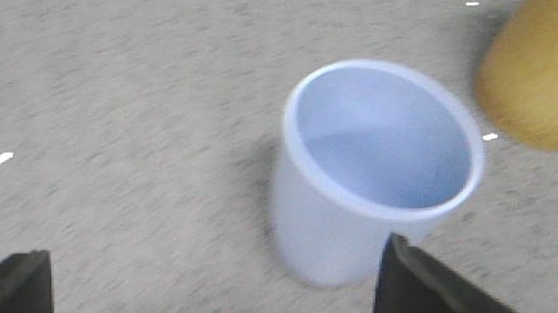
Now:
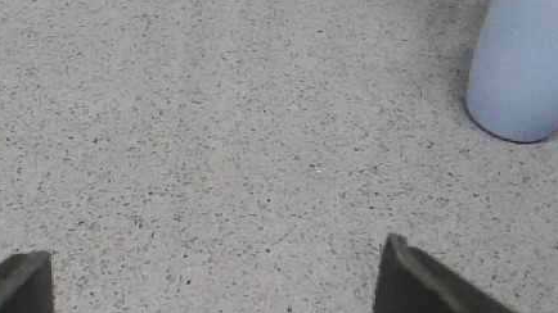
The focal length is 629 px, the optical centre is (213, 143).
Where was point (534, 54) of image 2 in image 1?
[330, 249]
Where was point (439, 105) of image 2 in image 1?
[241, 254]
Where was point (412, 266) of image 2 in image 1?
on the gripper
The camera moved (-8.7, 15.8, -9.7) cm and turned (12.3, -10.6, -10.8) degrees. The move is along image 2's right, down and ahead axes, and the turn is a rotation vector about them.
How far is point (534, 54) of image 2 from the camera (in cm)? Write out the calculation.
Match in image 1: (330, 249)
Lens distortion: small
Corrected for the turn = (330, 249) rotated by (-12.3, 10.6, 10.8) degrees = (430, 440)
Disparity in y = 440 - 54 = 386 px
Pixels from centre = 440 - 143 = 297 px
Depth = (focal length × move down - pixels from centre × move ahead) / disparity = (629 × 15.8 - 297 × (-9.7)) / 386 = (9938.2 - (-2880.9)) / 386 = 12819.1 / 386 = 33.2 cm
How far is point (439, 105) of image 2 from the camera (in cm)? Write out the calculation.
Match in image 1: (241, 254)
Lens distortion: small
Corrected for the turn = (241, 254) rotated by (-12.3, 10.6, 10.8) degrees = (328, 420)
Disparity in y = 420 - 105 = 315 px
Pixels from centre = 420 - 143 = 277 px
Depth = (focal length × move down - pixels from centre × move ahead) / disparity = (629 × 15.8 - 277 × (-9.7)) / 315 = (9938.2 - (-2686.9)) / 315 = 12625.1 / 315 = 40.1 cm
